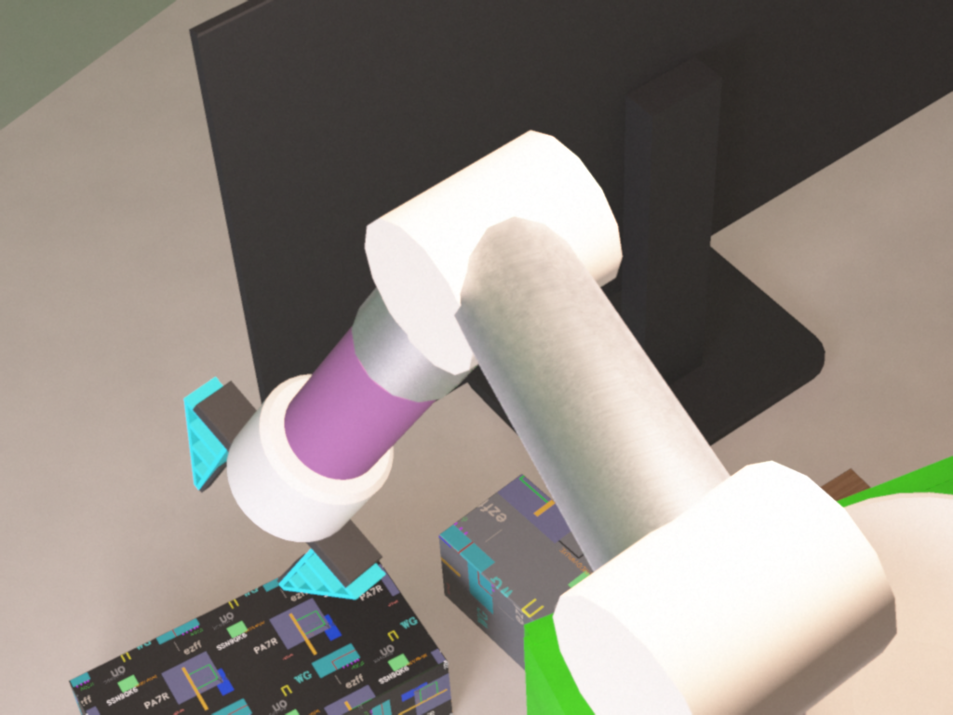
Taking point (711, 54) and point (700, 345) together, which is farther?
point (700, 345)

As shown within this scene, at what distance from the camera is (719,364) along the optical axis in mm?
1423

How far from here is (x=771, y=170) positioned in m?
1.37

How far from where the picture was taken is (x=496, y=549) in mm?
1255

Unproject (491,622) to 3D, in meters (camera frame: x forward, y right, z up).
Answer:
(1.275, 0.010, -0.168)

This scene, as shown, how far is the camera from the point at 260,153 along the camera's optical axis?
3.432ft

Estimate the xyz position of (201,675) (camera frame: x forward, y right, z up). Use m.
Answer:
(1.207, -0.166, -0.191)

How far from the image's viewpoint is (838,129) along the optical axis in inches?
54.91

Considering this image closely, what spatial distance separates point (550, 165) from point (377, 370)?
10.6 cm

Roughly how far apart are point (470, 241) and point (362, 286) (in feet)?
1.65

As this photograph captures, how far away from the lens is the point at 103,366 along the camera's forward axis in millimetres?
1458

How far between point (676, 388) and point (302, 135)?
0.44 meters

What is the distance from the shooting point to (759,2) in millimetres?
1242

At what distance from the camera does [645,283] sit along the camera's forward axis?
4.303ft

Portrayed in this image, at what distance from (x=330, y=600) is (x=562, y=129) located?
0.32 meters

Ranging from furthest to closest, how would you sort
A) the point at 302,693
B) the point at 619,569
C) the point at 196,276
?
the point at 196,276, the point at 302,693, the point at 619,569

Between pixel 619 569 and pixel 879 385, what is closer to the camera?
pixel 619 569

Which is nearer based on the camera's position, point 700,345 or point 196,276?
point 700,345

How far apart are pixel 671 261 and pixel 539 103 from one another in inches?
7.52

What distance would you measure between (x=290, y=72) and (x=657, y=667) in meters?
0.59

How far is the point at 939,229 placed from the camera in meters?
1.51

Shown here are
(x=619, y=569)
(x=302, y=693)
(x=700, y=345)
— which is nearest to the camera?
(x=619, y=569)

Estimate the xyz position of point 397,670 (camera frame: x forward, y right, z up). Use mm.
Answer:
(1204, -47, -188)
